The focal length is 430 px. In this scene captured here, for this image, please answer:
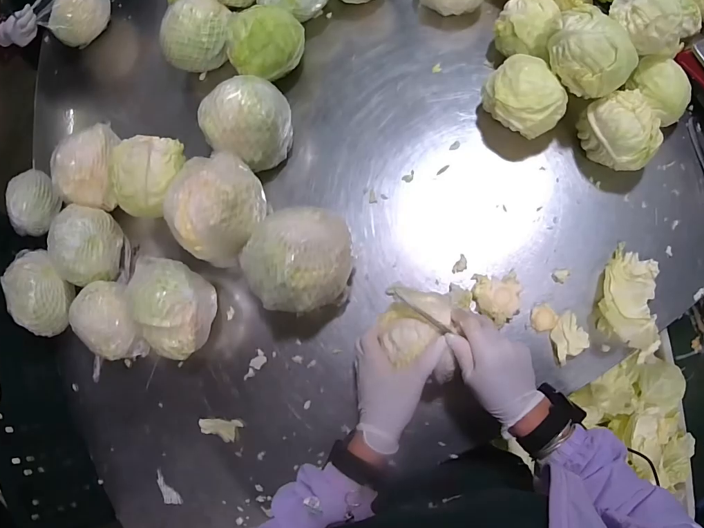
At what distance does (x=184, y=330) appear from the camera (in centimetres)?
51.9

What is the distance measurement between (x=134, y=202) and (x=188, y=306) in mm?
190

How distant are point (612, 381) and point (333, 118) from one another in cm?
70.2

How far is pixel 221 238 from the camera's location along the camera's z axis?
51.4 centimetres

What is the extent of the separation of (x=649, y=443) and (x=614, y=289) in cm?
37.9

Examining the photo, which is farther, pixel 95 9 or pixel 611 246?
pixel 95 9

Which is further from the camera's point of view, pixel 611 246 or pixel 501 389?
pixel 611 246

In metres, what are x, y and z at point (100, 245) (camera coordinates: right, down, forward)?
(-0.389, -0.017, 0.571)

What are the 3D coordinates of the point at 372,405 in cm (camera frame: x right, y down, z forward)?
(1.8, 14.8, 42.6)

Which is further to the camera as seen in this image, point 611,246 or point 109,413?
point 109,413

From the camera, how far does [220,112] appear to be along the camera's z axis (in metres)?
0.533

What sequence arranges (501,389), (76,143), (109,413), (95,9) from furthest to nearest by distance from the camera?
(95,9)
(109,413)
(76,143)
(501,389)

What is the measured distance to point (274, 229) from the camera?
1.595ft

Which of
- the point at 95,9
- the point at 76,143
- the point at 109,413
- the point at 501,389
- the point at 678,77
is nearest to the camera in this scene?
the point at 501,389

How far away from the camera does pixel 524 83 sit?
481mm

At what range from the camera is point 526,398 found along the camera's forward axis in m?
0.400

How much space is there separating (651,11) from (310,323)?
25.65 inches

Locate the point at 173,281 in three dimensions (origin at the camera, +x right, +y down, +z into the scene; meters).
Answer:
(-0.229, 0.027, 0.510)

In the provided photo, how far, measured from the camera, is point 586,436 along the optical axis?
1.189 ft

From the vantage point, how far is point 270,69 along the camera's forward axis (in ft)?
1.979

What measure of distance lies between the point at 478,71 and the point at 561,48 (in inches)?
7.27

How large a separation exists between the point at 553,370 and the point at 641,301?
164 mm

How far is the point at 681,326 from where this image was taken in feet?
3.852
